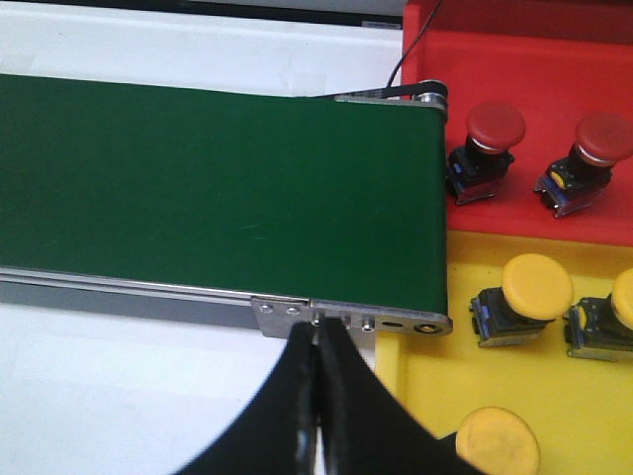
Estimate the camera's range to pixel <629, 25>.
about 18 inches
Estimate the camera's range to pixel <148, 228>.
about 12 inches
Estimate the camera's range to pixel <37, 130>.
about 13 inches
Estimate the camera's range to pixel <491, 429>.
about 9 inches
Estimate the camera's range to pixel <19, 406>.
about 13 inches
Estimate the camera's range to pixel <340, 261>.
about 11 inches
